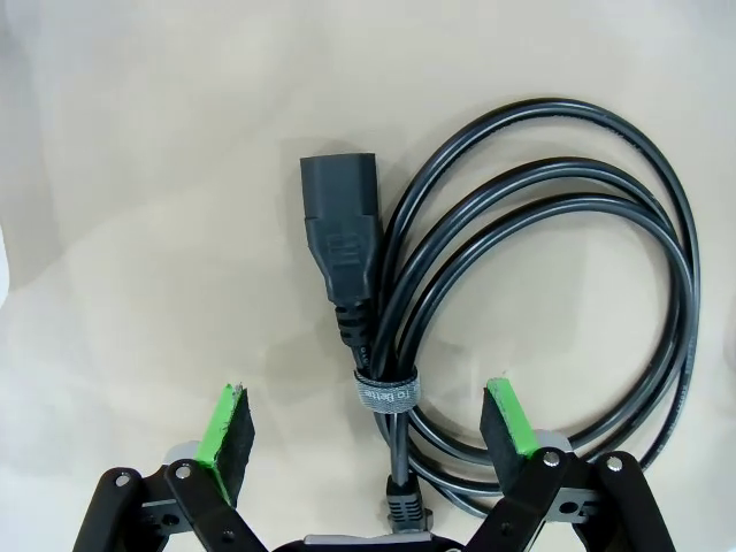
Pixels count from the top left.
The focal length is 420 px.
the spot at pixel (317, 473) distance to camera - 16.8 centimeters
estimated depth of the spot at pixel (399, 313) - 13.0 centimeters
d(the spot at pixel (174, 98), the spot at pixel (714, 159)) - 21.4 centimeters
